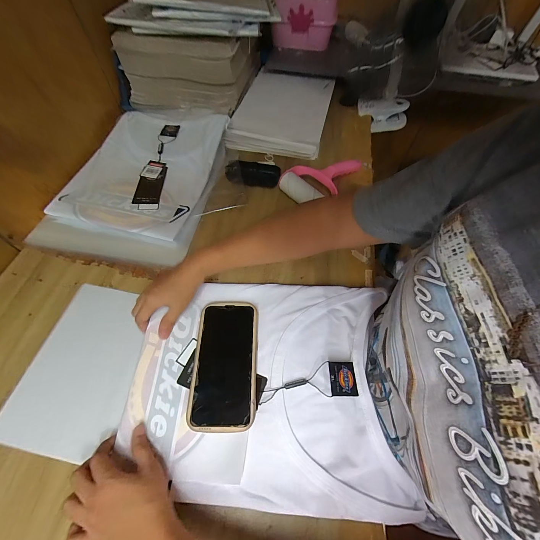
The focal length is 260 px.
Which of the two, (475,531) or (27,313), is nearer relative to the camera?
(475,531)

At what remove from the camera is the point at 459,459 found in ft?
0.527

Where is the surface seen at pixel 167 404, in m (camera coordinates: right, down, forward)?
(-0.128, 0.168, 0.323)

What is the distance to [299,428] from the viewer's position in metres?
0.310

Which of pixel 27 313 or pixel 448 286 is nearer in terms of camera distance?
pixel 448 286

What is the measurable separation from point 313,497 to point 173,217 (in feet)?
1.480

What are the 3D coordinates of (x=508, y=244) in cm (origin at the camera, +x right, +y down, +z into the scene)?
(15.3, -1.6, 16.5)

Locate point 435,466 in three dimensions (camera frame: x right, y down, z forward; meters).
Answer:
(0.112, 0.133, 0.175)

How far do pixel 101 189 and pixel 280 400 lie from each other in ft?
1.641

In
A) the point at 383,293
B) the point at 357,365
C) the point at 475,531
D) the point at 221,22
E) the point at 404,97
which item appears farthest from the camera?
the point at 404,97

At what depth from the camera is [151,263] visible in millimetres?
441

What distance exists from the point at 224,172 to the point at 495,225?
1.558 ft

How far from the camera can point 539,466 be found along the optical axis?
0.430ft

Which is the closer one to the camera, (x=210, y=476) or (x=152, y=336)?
(x=210, y=476)

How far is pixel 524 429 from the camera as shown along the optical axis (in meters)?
0.141

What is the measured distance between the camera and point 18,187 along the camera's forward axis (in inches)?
16.97

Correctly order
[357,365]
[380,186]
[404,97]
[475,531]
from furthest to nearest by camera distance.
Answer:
[404,97] → [357,365] → [380,186] → [475,531]

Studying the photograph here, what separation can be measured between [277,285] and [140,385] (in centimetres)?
22.9

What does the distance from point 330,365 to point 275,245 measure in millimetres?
171

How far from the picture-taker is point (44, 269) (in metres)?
0.431

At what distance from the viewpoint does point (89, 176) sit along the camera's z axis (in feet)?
1.712

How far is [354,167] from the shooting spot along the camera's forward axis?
54.7 centimetres

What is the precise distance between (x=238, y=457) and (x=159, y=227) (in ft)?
1.219
